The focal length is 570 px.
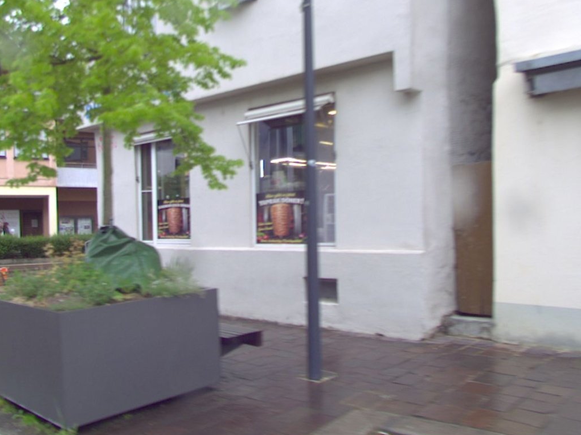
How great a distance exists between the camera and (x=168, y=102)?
4.10m

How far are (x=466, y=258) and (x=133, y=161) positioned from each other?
6236mm

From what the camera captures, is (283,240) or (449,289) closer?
(449,289)

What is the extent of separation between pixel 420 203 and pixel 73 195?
92.1 feet

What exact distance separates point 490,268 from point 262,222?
10.6 feet

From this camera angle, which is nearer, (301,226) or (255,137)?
(301,226)

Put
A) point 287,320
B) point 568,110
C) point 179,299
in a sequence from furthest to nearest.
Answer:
point 287,320
point 568,110
point 179,299

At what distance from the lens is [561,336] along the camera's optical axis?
6.13m

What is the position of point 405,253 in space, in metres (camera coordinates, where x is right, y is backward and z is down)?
(1.34, -6.81, 0.42)

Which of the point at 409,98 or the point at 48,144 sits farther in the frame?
the point at 48,144

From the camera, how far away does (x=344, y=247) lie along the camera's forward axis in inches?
294

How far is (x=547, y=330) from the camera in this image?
6.21 meters

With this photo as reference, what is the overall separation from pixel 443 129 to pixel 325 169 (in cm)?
160

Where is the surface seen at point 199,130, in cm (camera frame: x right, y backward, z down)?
(-89, -553, -83)

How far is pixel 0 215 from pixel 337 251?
27.2 meters

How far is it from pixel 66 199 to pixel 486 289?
28.3 m

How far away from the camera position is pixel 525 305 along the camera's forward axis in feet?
20.8

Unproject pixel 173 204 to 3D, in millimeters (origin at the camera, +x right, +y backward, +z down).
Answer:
(-2045, -9773, -224)

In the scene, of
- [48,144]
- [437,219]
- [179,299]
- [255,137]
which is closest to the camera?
[179,299]

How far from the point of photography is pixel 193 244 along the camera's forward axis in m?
9.32

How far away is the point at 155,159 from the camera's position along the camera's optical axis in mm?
10138

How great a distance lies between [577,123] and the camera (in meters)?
6.03

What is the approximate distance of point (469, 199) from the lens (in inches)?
276
